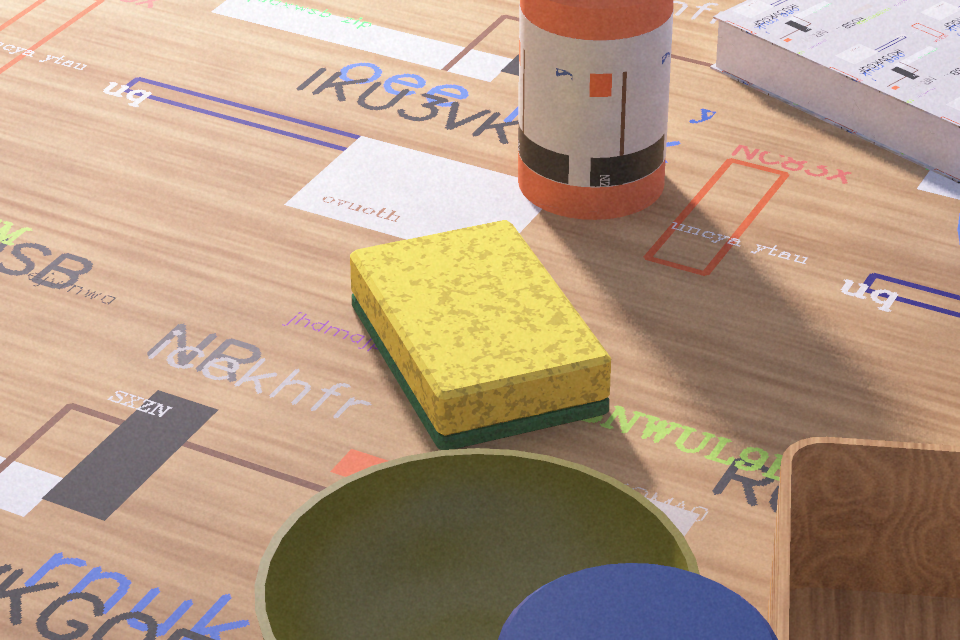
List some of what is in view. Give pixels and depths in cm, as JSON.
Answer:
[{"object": "sponge", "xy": [479, 334], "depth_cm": 84.1}]

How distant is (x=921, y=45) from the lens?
40.08 inches

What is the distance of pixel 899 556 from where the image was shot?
0.75m

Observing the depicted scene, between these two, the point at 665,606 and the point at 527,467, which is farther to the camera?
the point at 527,467

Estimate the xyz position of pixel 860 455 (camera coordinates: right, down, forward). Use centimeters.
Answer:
(11.6, 4.1, 73.2)

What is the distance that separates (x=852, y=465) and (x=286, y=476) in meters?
0.20

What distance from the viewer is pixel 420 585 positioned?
2.484 ft

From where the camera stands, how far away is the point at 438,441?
824 mm

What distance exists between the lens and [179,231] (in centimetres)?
94.3

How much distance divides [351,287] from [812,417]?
17.8cm

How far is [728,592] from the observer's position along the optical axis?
0.58 m

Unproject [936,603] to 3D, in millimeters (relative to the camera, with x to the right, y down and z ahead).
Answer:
(144, 89, 757)

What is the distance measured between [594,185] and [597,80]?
0.153 feet

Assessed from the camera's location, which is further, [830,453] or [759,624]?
[830,453]

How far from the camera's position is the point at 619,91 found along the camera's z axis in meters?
0.92

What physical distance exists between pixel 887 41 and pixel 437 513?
14.36 inches

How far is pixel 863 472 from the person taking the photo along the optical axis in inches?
28.95

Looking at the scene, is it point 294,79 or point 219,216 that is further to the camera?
point 294,79
